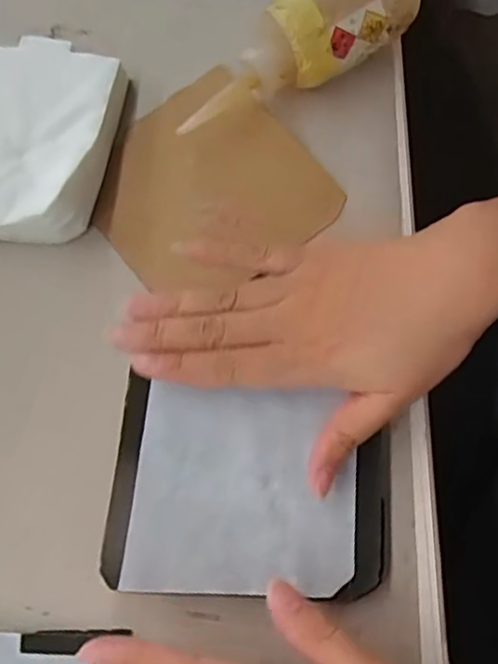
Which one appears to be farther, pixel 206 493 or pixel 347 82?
pixel 347 82

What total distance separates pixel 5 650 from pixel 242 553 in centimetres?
11.4

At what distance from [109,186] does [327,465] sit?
21.5 centimetres

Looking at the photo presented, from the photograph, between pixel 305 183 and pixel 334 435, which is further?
pixel 305 183

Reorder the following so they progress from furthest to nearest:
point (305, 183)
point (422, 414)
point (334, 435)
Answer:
point (305, 183)
point (422, 414)
point (334, 435)

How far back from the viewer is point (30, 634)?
30.7 cm

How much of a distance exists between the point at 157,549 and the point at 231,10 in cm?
34.8

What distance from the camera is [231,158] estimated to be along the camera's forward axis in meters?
0.373

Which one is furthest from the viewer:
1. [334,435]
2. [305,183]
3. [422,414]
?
[305,183]

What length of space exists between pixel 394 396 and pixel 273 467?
7.1 cm

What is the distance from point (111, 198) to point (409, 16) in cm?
21.8

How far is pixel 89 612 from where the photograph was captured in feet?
1.013

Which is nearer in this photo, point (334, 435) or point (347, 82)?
point (334, 435)

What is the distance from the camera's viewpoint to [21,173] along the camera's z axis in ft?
1.219

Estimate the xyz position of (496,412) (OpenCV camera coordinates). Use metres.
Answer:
(0.188, 0.061, 0.449)

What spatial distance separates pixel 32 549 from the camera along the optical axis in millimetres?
321

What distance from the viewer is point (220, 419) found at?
0.317m

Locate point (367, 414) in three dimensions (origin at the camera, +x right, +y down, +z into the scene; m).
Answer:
(0.056, 0.038, 0.285)

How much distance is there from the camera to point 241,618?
0.302 m

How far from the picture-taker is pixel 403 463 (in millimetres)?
313

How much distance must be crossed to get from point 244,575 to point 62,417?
0.411ft

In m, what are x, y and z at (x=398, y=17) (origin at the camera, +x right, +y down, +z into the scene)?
(0.092, -0.194, 0.361)

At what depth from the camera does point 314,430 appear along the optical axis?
1.015ft
